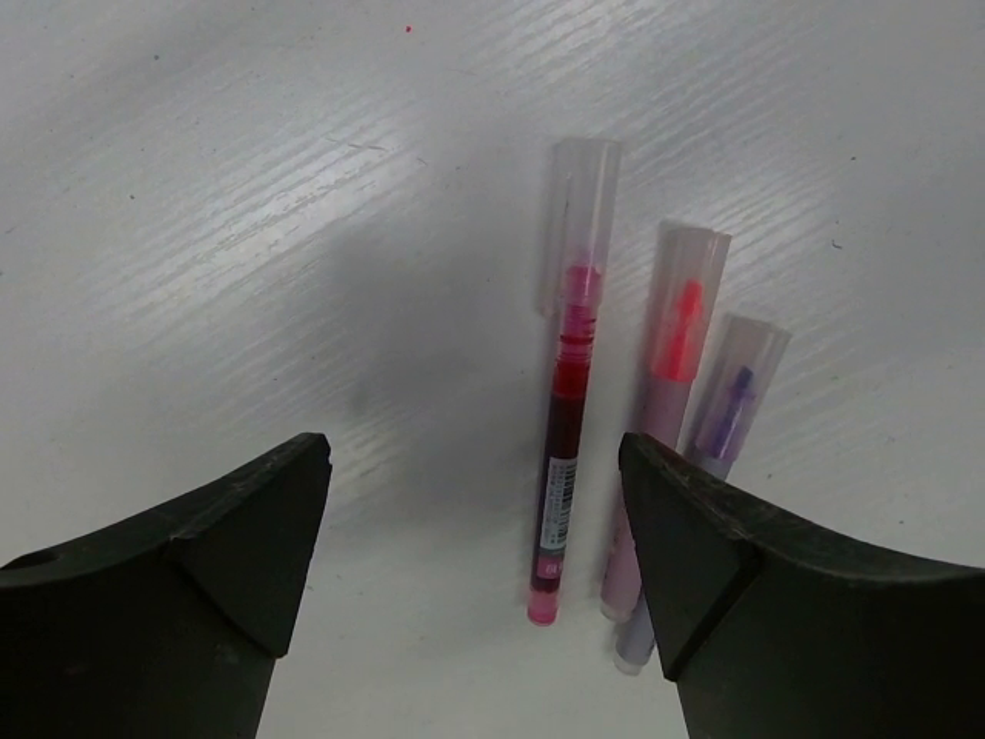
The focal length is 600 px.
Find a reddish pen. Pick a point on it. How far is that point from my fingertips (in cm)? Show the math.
Where the fingertips would meet: at (473, 443), depth ≈ 14.9 cm
Reddish pen: at (587, 162), depth ≈ 14.6 cm
Ahead = object depth - fingertip depth = 14.6 - 14.9 = -0.3 cm
Right of the fingertips ≈ 2.8 cm
Down from the fingertips ≈ -6.9 cm
Total distance = √(ahead² + right² + down²) = √((-0.3)² + 2.8² + (-6.9)²) = 7.5 cm
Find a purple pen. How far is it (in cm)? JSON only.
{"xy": [754, 345], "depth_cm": 16.3}
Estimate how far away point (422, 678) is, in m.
0.201
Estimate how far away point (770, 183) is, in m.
0.150
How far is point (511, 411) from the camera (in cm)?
16.9
